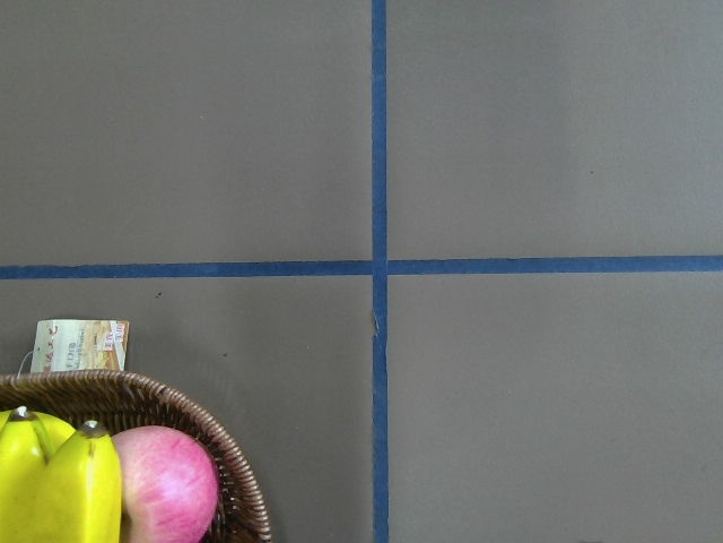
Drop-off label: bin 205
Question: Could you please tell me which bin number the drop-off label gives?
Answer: The drop-off label gives bin 205.

Question: From this vantage point, how far off is point x=707, y=152, in cm? Round it.
Answer: 34 centimeters or so.

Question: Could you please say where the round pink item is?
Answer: In the basket, next to the bananas

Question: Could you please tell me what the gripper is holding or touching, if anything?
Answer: The gripper is not seen holding or touching anything.

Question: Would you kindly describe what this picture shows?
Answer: A brown woven basket holding yellow bananas and a round pink fruit sits in the lower-left corner of a grey surface divided by crossing blue lines, with a paper tag beside the basket.

